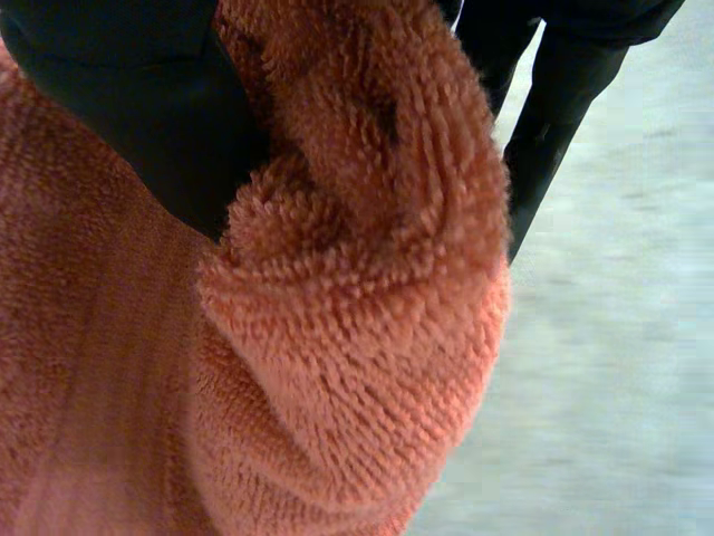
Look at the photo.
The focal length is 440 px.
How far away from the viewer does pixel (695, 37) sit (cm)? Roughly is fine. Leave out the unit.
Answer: 76
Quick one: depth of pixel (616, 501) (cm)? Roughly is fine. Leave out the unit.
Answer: 50
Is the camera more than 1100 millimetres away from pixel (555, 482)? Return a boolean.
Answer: false
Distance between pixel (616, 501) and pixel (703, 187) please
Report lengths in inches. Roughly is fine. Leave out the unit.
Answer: 19
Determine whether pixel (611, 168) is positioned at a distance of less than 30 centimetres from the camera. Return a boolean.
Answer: false
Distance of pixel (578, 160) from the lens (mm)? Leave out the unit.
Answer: 643
